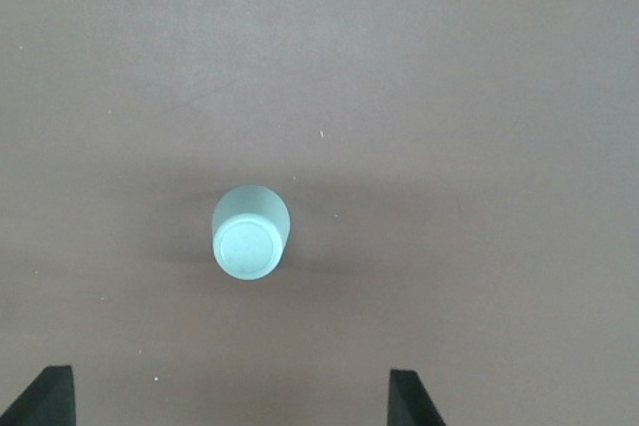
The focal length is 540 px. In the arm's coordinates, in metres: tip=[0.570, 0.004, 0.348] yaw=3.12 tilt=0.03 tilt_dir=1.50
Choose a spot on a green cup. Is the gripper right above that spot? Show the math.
Green cup: pixel (251, 232)
Going straight down, the gripper lands at: (256, 213)
Gap right in the picture ≈ -0.004 m
Gap up in the picture ≈ -0.014 m
Picture right, in the arm's axes = (cos(yaw), sin(yaw)) = (cos(3.12), sin(3.12)) = (-1.000, 0.022)
Picture up, in the arm's axes = (-sin(yaw), cos(yaw)) = (-0.022, -1.000)
Move = gap right * picture right + gap up * picture up = -0.004 * (-1.000, 0.022) + (-0.014) * (-0.022, -1.000) = (0.004, 0.014) m
Goal = tip + move = (0.570, 0.004) + (0.004, 0.014) = (0.574, 0.018) m
Distance to move = sqrt(0.004^2 + 0.014^2) = 0.015 m
Lined up (within 0.02 m)? 0.015 < 0.02, so yes
